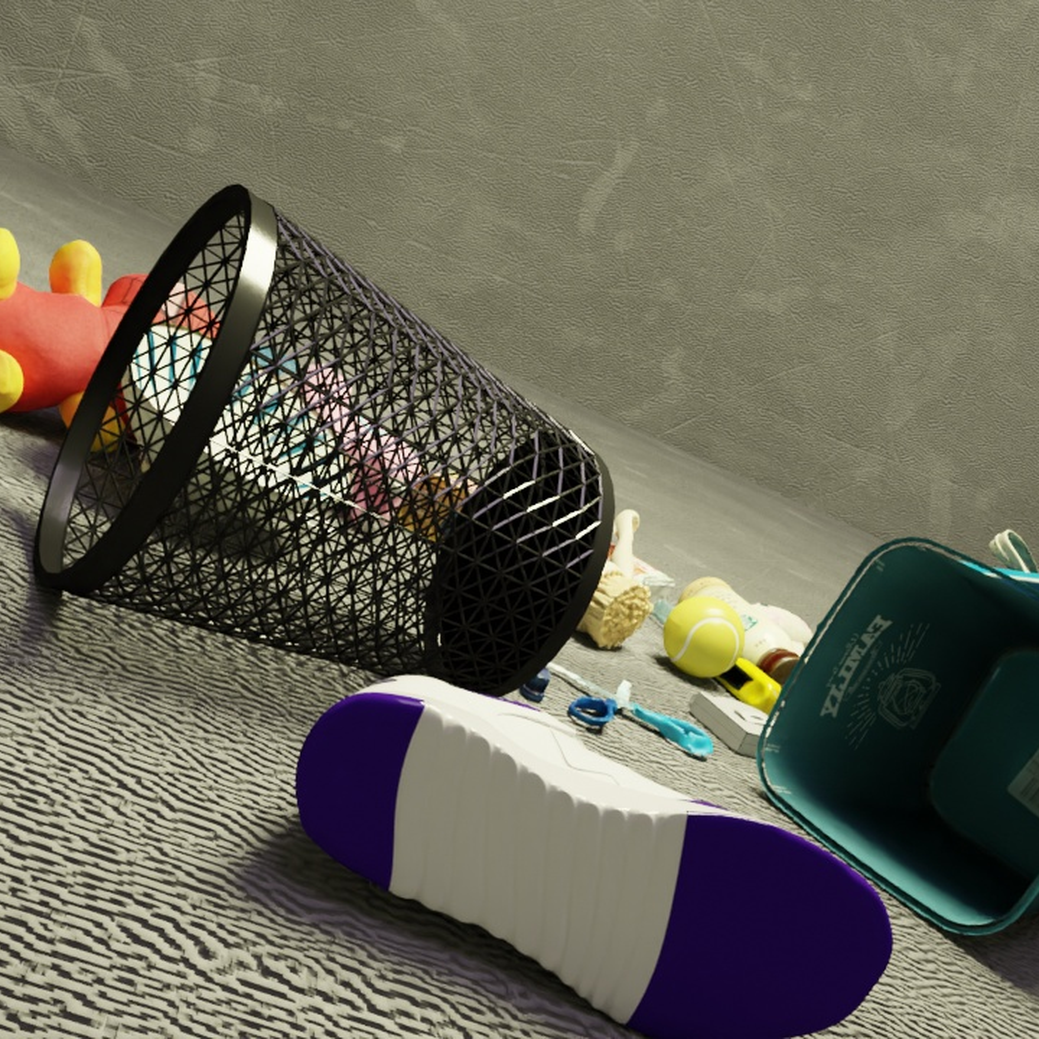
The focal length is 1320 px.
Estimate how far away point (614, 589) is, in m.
1.089
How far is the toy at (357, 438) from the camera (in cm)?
106.4
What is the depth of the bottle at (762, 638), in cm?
114.2
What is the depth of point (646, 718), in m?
0.863
